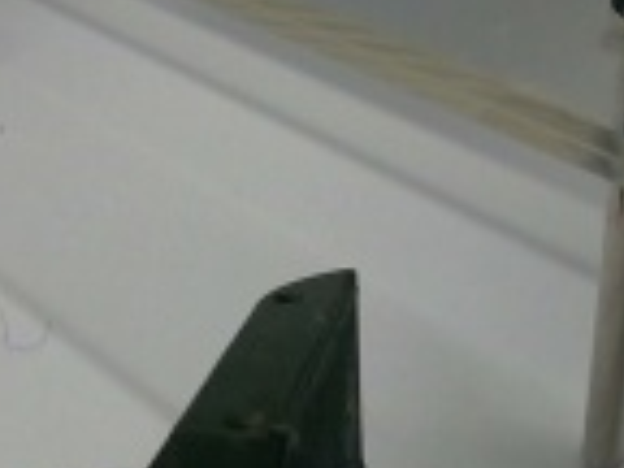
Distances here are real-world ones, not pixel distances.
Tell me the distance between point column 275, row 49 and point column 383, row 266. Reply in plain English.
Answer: About 2.5 inches, straight-line.
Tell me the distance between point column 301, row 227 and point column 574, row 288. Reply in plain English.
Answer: About 2.0 inches, straight-line.
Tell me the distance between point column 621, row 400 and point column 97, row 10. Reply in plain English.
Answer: About 6.2 inches, straight-line.
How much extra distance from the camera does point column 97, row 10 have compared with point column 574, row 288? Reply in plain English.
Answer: I'd say 3.3 inches.
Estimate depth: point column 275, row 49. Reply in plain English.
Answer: It's roughly 7.8 inches from the lens.
